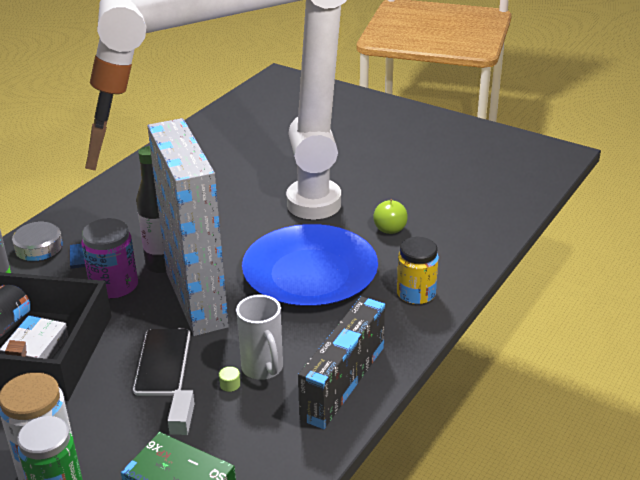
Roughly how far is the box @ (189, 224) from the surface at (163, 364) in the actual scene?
That's roughly 0.23 metres.

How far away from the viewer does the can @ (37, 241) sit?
Around 1.73 metres.

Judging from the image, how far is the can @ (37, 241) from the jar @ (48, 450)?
Best guess: 0.64 metres.

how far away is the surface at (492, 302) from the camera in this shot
The surface at (492, 302) sits about 2.69 metres away.

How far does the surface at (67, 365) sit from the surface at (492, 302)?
~1.51 metres

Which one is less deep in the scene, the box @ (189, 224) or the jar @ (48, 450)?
Looks like the jar.

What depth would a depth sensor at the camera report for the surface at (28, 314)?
About 1.62 metres from the camera.

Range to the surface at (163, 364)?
It's roughly 1.50 metres from the lens.

